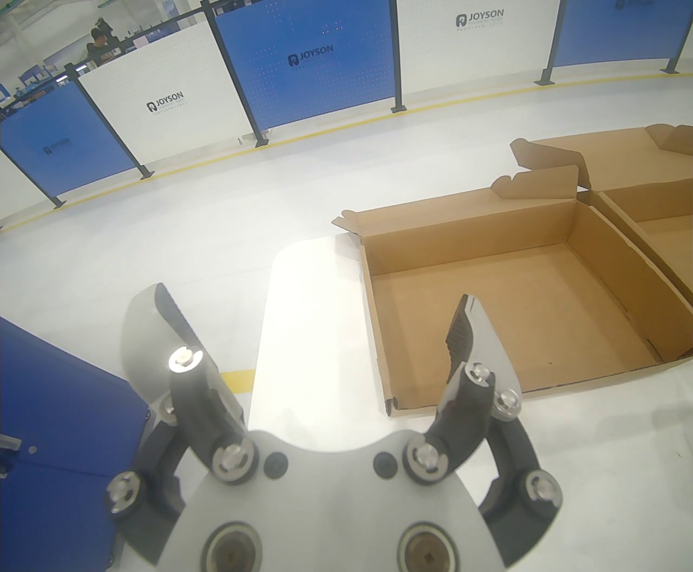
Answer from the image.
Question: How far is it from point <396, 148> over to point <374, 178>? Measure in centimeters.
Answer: about 47.0 centimeters

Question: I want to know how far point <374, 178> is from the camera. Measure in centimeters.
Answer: about 197.2 centimeters

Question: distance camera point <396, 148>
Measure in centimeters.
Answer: about 219.4 centimeters

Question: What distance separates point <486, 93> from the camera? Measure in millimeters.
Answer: about 2537 millimeters

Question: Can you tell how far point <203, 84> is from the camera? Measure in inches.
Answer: about 97.9 inches

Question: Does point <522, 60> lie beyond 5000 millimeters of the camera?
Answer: no

